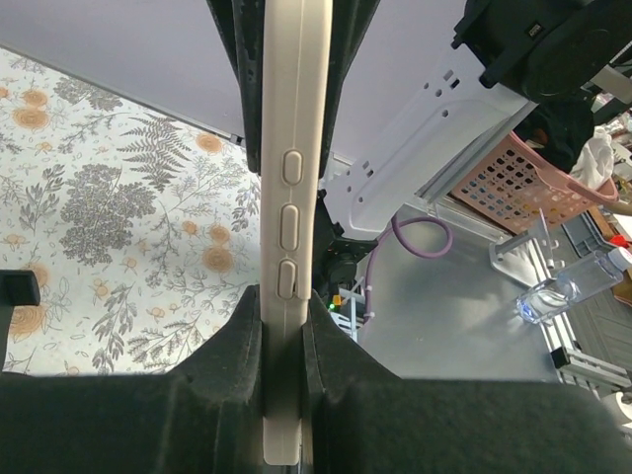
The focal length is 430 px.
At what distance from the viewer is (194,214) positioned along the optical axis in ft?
1.819

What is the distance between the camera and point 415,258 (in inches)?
28.05

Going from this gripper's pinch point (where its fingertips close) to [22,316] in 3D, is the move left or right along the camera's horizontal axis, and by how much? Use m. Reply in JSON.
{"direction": "left", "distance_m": 0.269}

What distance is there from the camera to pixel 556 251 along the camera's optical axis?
30.42 inches

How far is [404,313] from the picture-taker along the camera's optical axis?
0.623 meters

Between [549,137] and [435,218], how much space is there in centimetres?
23.6

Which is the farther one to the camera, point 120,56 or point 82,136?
point 120,56

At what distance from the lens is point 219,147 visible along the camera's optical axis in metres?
0.657

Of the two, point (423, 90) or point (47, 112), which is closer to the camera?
point (423, 90)

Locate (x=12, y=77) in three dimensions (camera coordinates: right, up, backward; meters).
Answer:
(-0.411, 0.216, -0.549)

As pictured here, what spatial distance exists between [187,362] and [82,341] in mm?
381

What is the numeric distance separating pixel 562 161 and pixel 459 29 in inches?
21.55

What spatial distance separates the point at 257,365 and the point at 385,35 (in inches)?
25.37

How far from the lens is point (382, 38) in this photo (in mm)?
634

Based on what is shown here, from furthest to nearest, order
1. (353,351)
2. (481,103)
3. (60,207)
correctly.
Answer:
(60,207) > (481,103) > (353,351)

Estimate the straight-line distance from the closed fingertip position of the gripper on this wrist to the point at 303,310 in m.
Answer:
0.044

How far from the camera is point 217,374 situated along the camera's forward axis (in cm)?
7.4

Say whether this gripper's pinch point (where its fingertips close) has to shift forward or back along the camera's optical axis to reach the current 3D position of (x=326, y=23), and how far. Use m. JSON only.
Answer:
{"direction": "back", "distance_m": 0.069}

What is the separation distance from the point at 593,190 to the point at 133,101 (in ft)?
2.735

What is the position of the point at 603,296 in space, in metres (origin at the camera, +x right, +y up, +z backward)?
(1.804, -0.377, -2.741)

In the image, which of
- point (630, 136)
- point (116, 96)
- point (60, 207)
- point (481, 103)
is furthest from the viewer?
point (630, 136)

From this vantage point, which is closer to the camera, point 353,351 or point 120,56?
point 353,351

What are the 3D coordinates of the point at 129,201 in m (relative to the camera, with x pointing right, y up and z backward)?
(-0.234, 0.044, -0.519)

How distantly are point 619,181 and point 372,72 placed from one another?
376.5 centimetres

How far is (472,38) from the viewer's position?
0.332 meters

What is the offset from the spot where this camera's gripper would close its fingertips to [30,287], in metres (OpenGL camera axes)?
(-0.139, -0.006, -0.063)

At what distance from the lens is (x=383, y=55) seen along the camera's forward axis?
65.4 centimetres
